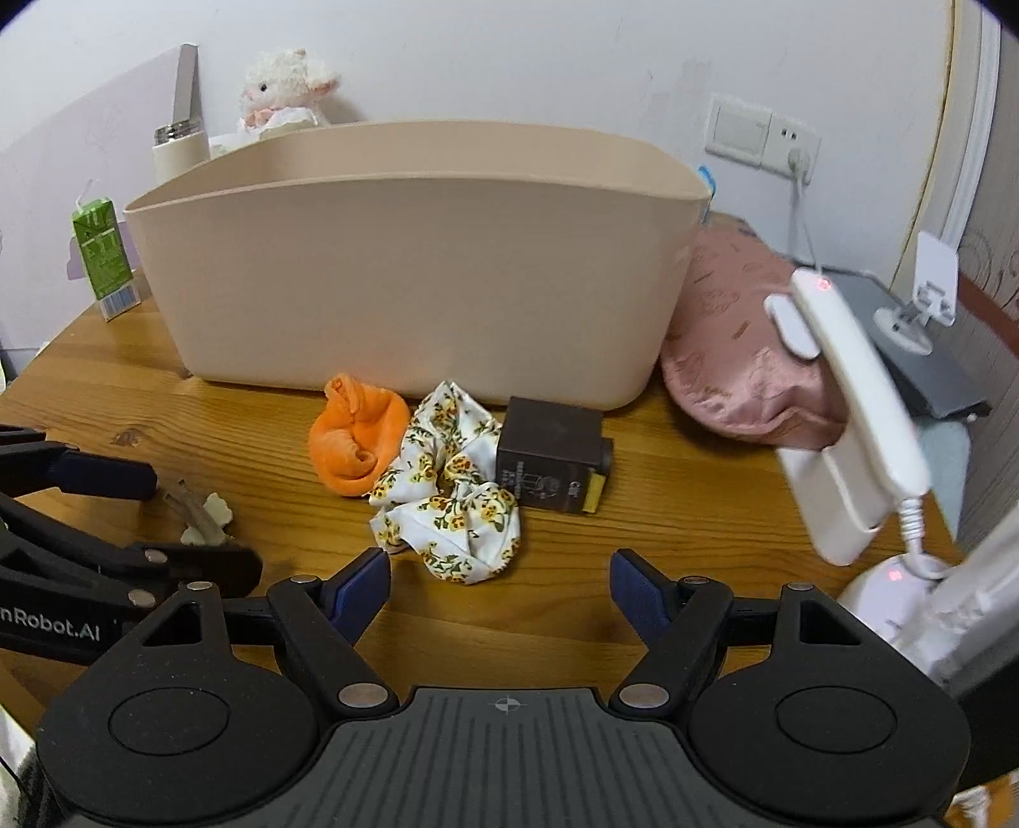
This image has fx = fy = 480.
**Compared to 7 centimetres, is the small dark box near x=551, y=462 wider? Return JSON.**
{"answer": false}

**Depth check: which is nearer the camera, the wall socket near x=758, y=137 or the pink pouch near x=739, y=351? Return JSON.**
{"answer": "pink pouch"}

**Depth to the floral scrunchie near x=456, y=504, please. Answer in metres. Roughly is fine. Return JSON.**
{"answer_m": 0.17}

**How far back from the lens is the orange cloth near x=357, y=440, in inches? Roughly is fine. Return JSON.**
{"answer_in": 8}

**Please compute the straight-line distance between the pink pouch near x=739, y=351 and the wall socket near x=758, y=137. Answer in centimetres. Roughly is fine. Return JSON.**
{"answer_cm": 54}

